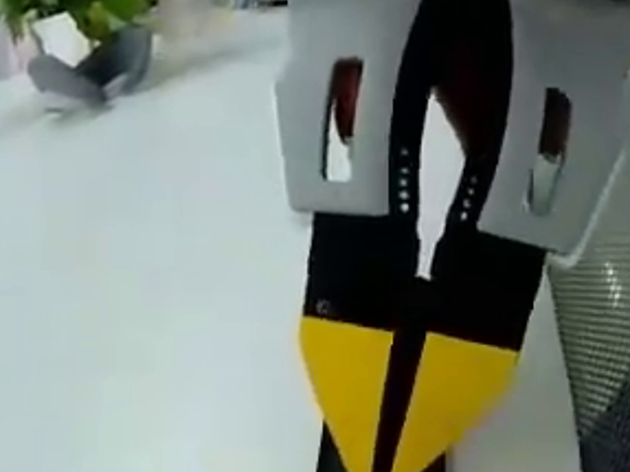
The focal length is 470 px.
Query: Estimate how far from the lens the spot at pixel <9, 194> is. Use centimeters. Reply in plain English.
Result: As far as I can tell, the spot at pixel <9, 194> is 32.9 cm from the camera.
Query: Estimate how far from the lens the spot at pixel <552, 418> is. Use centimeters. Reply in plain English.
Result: As far as I can tell, the spot at pixel <552, 418> is 13.9 cm from the camera.
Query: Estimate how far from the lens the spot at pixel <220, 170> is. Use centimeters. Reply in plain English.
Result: As far as I can tell, the spot at pixel <220, 170> is 32.0 cm from the camera.
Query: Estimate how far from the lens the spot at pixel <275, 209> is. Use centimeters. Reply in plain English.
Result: As far as I can tell, the spot at pixel <275, 209> is 26.8 cm from the camera.
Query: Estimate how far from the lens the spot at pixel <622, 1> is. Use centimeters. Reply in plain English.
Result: As far as I can tell, the spot at pixel <622, 1> is 7.2 cm from the camera.
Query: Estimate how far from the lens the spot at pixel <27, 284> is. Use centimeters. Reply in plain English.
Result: As far as I can tell, the spot at pixel <27, 284> is 22.5 cm from the camera.
